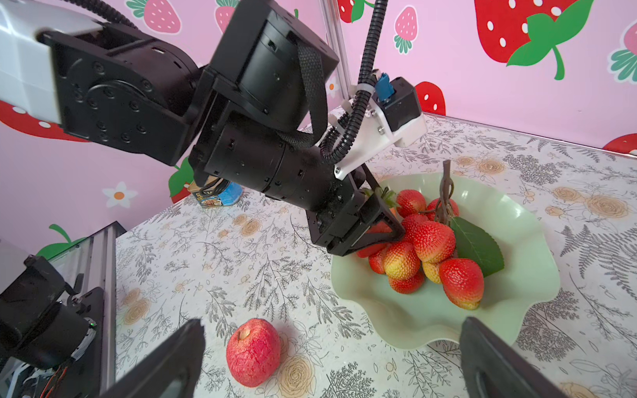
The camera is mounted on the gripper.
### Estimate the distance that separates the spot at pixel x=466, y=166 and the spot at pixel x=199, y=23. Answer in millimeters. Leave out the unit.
637

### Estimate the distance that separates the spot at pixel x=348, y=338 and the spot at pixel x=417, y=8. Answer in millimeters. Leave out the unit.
616

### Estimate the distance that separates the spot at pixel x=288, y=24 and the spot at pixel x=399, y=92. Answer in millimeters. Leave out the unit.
99

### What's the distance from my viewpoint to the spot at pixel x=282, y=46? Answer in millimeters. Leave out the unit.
148

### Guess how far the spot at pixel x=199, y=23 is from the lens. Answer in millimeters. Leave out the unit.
589

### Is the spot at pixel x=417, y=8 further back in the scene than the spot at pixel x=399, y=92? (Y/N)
Y

